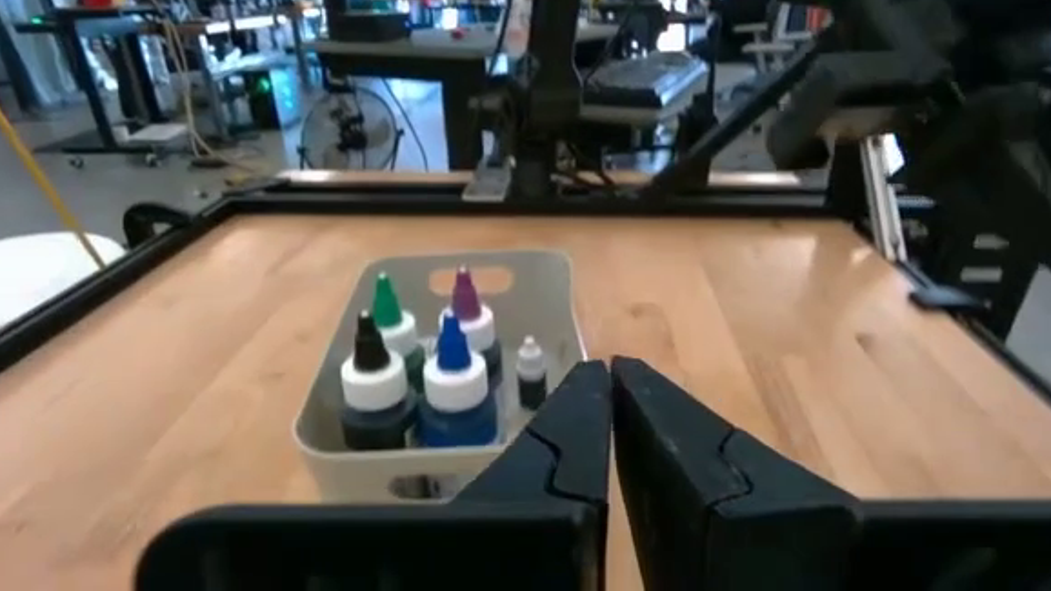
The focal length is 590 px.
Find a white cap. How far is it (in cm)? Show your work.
Location: (530, 362)
Opposite edges: (530, 335), (530, 380)
Span in pixels = 380 - 335 = 45 px
Actual span ≈ 2.8 cm
Depth = focal length · actual span / span in pixels = 590 · 2.8 / 45 = 36.7 cm
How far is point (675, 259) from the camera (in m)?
0.591
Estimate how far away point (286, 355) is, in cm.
44.1
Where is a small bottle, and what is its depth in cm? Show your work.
Location: (375, 391)
Opposite edges: (342, 380), (406, 380)
Span in pixels = 406 - 342 = 64 px
Actual span ≈ 2.6 cm
Depth = focal length · actual span / span in pixels = 590 · 2.6 / 64 = 24.0 cm
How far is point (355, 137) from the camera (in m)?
3.246
